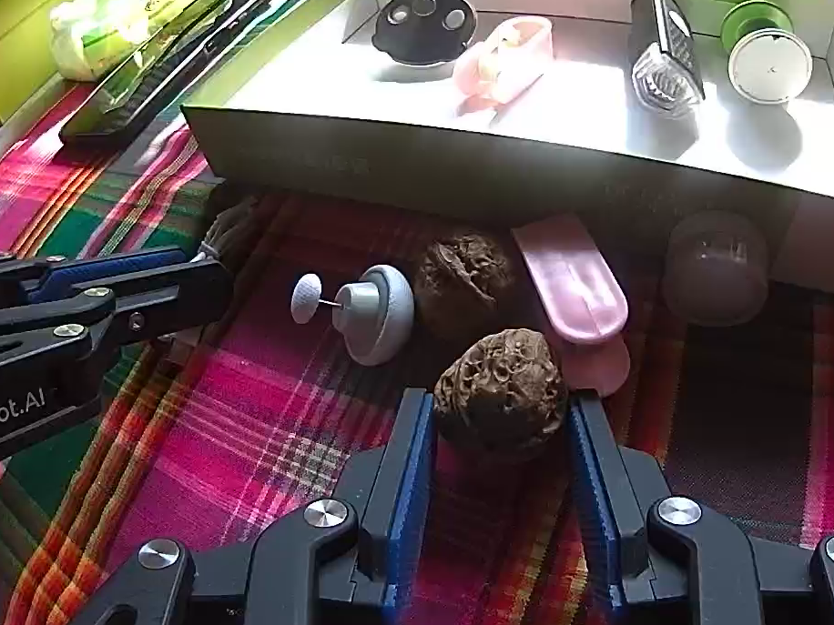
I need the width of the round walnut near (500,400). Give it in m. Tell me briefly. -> About 0.028 metres, judging by the image.
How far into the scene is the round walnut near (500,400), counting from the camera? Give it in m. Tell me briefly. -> Somewhere near 0.108 metres.
